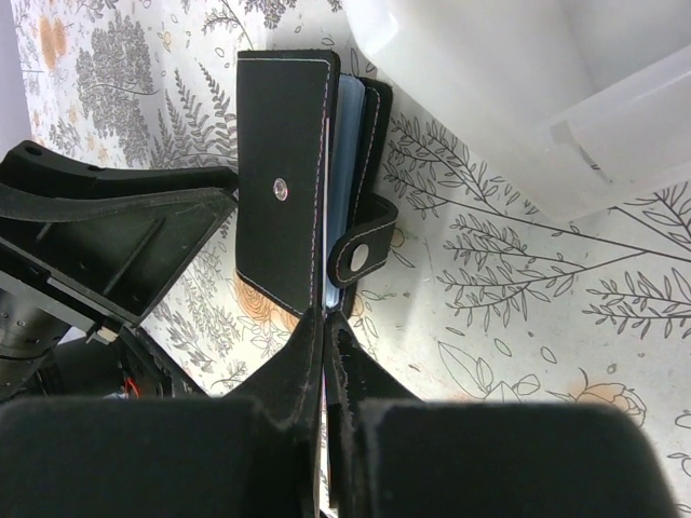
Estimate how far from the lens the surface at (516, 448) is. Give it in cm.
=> 3.2cm
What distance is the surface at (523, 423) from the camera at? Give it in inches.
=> 1.3in
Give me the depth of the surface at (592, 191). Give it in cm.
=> 9.8cm
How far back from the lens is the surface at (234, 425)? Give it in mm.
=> 32mm
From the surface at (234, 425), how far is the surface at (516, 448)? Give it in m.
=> 0.019m
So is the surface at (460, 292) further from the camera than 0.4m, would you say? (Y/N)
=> N
